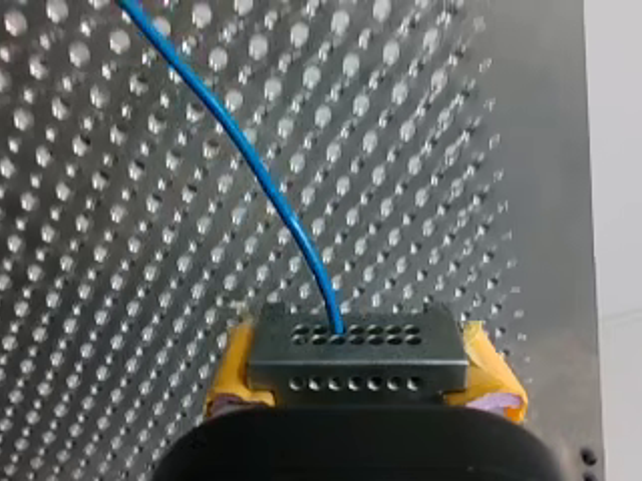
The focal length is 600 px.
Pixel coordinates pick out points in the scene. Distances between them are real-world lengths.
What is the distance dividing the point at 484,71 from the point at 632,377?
25.4cm

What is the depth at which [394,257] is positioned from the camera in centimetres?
35.2

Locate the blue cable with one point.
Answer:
[259,167]

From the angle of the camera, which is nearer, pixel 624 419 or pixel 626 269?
pixel 626 269

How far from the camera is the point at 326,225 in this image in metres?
0.340

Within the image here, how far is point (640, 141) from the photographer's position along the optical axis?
32.3 centimetres

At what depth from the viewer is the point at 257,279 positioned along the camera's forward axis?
1.170 feet

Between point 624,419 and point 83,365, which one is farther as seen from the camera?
point 624,419

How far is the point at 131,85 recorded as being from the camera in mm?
297

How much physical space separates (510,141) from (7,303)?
29.8 centimetres

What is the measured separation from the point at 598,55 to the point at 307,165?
15.5cm

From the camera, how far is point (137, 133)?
308mm

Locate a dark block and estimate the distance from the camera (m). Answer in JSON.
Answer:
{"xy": [360, 345], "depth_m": 0.115}

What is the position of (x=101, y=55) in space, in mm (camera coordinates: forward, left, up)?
(288, 102, 86)

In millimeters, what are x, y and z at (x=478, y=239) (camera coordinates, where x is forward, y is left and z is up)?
(348, -92, 1)

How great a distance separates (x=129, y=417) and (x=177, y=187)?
18.0 centimetres

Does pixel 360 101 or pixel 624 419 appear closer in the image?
pixel 360 101

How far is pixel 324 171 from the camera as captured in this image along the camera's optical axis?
1.067 feet

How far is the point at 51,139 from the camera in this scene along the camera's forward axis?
30.9cm
